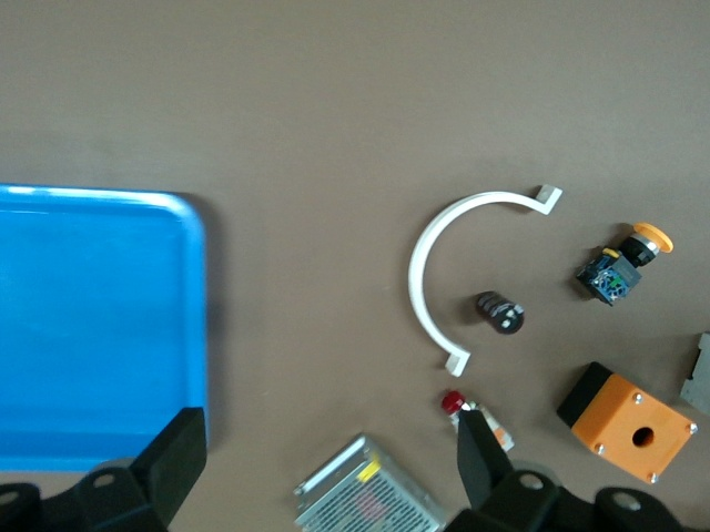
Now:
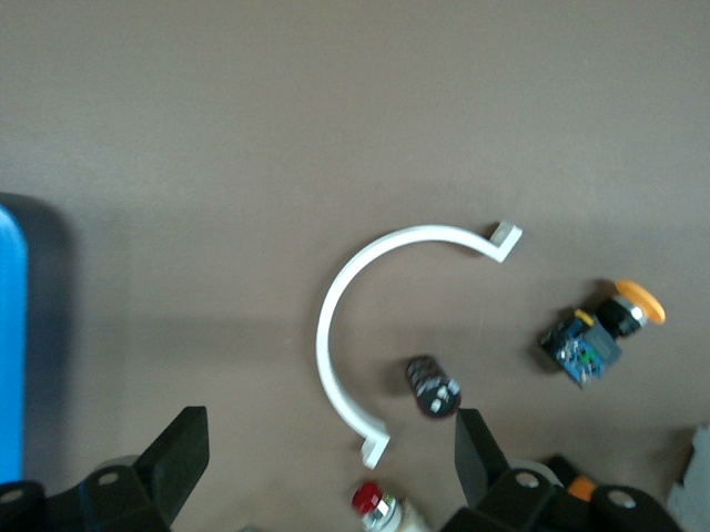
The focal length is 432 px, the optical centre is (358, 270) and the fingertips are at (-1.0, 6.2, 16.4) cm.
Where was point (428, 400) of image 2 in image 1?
[500, 320]
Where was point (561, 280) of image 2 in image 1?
[592, 226]
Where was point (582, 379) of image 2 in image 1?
[612, 299]
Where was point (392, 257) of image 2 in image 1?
[463, 218]
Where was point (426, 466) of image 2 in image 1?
[495, 377]
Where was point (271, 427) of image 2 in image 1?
[376, 354]
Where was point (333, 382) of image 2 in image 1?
[426, 315]
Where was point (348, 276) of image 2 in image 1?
[433, 236]
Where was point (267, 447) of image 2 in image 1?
[374, 370]
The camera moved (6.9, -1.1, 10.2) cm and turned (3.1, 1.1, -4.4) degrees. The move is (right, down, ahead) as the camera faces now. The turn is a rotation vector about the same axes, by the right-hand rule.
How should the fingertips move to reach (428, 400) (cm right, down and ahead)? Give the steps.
In image 1: (500, 320)
Lens distortion: small
Without the rotation = (500, 320) rotated by (-3.1, -1.1, 4.4) degrees = (487, 354)
Shift in x = 487 - 428 = 59 px
Pixels from centre = 487 - 358 = 129 px
Depth = (focal length × move right - pixels from centre × move ahead) / shift = (432 × 6.9 - 129 × 10.2) / 59 = (2980.8 - 1315.8) / 59 = 1665 / 59 = 28.2 cm
Right of the camera = (x - centre x) × depth / focal length = (428 - 358) × 28.2 / 432 = 4.6 cm
Down from the camera = (y - centre y) × depth / focal length = (400 - 270) × 28.2 / 432 = 8.5 cm
Offset = (right, down, depth) - fingertips = (4.6, 8.5, 28.2) - (-1.0, 6.2, 16.4) = (5.6, 2.3, 11.8) cm
If I closed now, would that point be between the fingertips? no
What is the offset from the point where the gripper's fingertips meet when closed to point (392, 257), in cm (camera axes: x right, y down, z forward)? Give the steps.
In image 1: (463, 218)
Lens distortion: small
Without the rotation = (463, 218) rotated by (-3.1, -1.1, 4.4) degrees = (457, 250)
Shift in x = 457 - 392 = 65 px
Pixels from centre = 457 - 358 = 99 px
Depth = (focal length × move right - pixels from centre × move ahead) / shift = (432 × 6.9 - 99 × 10.2) / 65 = (2980.8 - 1009.8) / 65 = 1971 / 65 = 30.3 cm
Right of the camera = (x - centre x) × depth / focal length = (392 - 358) × 30.3 / 432 = 2.4 cm
Down from the camera = (y - centre y) × depth / focal length = (257 - 270) × 30.3 / 432 = -0.9 cm
Offset = (right, down, depth) - fingertips = (2.4, -0.9, 30.3) - (-1.0, 6.2, 16.4) = (3.4, -7.1, 13.9) cm
If I closed now, would that point be between the fingertips? no
